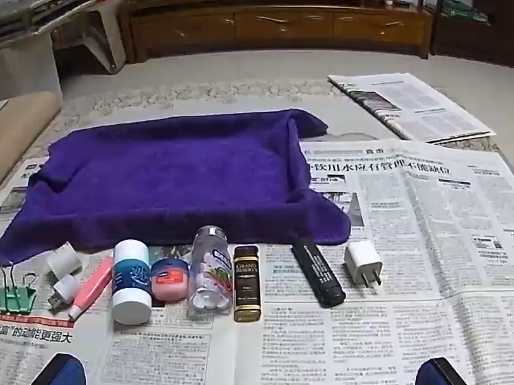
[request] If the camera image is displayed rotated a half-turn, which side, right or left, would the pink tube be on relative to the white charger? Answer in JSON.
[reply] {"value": "right"}
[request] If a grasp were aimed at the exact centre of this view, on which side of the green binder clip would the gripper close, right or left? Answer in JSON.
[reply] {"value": "right"}
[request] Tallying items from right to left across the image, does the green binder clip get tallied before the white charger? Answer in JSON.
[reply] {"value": "no"}
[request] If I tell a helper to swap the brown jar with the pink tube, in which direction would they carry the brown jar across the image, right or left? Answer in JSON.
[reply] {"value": "left"}
